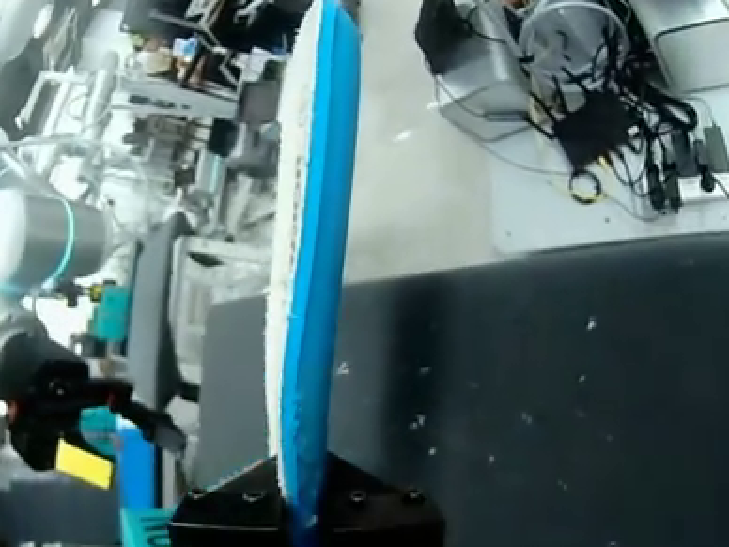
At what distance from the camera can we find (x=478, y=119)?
0.933 m

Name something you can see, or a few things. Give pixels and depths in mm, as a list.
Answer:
- thin cream-and-blue foam insole (312, 230): 72 mm

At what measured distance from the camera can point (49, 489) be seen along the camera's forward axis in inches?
43.51

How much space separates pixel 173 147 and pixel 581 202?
386.9 cm

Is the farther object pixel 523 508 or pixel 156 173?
pixel 156 173

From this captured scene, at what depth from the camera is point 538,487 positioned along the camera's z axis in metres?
0.189

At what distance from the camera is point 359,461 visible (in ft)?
1.020

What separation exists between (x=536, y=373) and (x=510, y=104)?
0.833m

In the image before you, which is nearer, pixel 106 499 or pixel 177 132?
pixel 106 499

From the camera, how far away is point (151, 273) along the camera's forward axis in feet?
4.862

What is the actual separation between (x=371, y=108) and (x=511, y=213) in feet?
3.295

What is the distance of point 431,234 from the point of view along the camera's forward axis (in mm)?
1316

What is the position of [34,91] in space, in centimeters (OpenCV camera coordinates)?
(-151.3, -95.4, 126.7)

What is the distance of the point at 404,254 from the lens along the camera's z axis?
1.405 metres

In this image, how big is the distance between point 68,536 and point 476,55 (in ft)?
7.586

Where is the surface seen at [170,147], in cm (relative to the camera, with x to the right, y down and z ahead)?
(-192.9, -134.4, 358.4)

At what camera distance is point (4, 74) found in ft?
8.674

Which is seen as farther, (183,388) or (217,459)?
(183,388)
